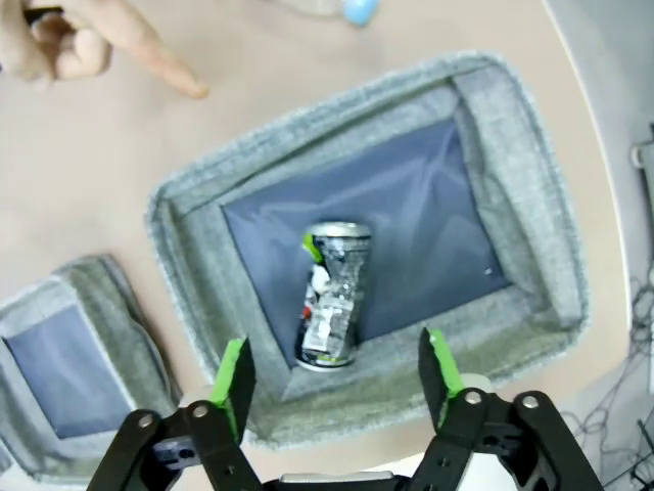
Compute the depth of pixel [167, 430] in camera coordinates. (Unit: millimetres) No need to be exact. Leave out the unit. Answer: 96
So is pixel [586, 410] further from the camera than 510 mm, would you say? Answer: Yes.
Which one is less deep in the scene, pixel [354, 317] or pixel [187, 437]? Answer: pixel [187, 437]
